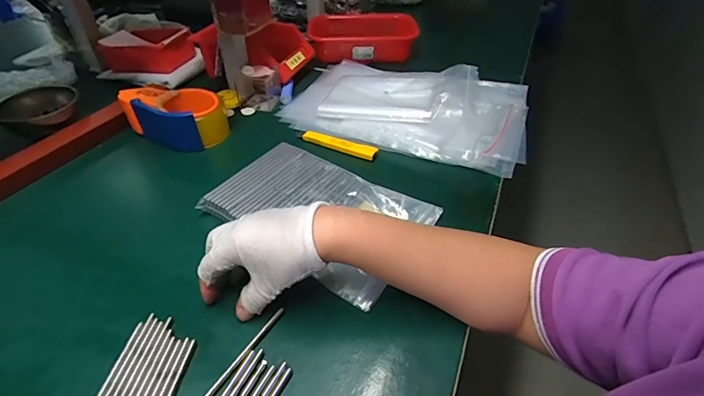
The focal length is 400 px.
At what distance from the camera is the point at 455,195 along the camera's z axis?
1.799 ft

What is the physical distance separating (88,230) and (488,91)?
0.589m

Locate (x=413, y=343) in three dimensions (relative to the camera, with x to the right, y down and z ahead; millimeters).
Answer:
(53, 125, 347)

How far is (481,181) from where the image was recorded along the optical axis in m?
0.532

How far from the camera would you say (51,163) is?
1.763 feet

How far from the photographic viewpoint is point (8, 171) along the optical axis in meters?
0.510

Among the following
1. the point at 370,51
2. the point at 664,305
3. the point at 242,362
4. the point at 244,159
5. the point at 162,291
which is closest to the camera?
the point at 664,305

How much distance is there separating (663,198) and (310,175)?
1250 millimetres

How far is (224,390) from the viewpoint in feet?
1.047

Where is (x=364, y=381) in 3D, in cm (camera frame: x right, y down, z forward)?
(1.0, 14.8, 32.5)

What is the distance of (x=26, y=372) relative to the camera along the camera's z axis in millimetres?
336

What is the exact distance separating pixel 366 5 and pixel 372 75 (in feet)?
1.091

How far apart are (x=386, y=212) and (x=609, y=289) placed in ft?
0.758

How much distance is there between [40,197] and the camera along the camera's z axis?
50.0cm

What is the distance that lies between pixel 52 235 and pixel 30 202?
0.085 meters

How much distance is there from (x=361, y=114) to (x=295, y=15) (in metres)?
0.443

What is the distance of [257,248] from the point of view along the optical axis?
334mm

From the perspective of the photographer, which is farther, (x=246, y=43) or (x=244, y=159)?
(x=246, y=43)

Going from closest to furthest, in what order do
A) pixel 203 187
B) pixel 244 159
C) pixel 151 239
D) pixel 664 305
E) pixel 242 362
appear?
pixel 664 305, pixel 242 362, pixel 151 239, pixel 203 187, pixel 244 159

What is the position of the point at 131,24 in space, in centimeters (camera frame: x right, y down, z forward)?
(-43.9, -34.5, 80.1)

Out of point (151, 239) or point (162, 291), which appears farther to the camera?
point (151, 239)

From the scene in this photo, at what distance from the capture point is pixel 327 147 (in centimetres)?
57.6

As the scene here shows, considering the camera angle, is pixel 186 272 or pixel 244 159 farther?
pixel 244 159
